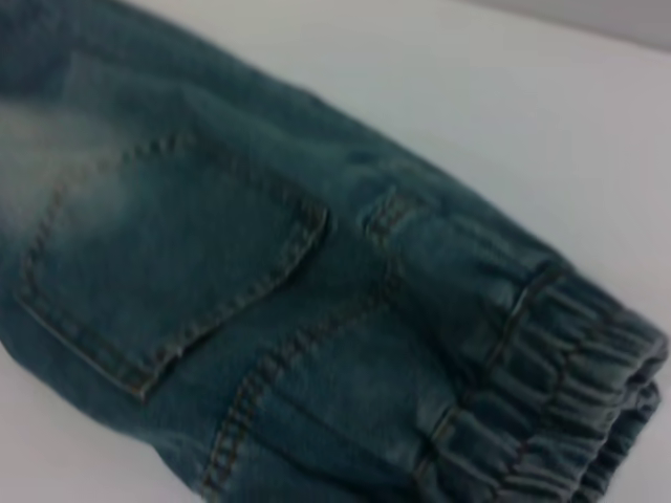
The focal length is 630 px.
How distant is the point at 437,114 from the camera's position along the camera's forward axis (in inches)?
13.70

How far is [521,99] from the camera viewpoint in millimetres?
345

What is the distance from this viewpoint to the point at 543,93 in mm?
345

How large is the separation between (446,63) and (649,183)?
0.129m

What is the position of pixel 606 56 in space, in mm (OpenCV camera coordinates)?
(144, -108, 350)

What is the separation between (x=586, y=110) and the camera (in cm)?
33.7

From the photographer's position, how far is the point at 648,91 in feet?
1.110

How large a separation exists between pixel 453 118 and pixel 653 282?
0.427 feet

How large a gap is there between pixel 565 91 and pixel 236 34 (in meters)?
0.206

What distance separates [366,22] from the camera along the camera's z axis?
1.286 feet

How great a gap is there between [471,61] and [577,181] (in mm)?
97

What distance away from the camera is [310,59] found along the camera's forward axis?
1.264 ft

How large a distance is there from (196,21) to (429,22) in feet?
0.504

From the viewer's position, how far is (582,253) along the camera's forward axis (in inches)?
11.79

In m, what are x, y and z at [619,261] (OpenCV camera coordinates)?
(0.127, 0.004, 0.295)

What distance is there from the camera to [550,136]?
13.05 inches

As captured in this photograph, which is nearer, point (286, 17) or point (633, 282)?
point (633, 282)

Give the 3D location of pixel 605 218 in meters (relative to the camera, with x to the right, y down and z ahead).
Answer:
(0.126, -0.017, 0.306)

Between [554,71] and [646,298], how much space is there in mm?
138
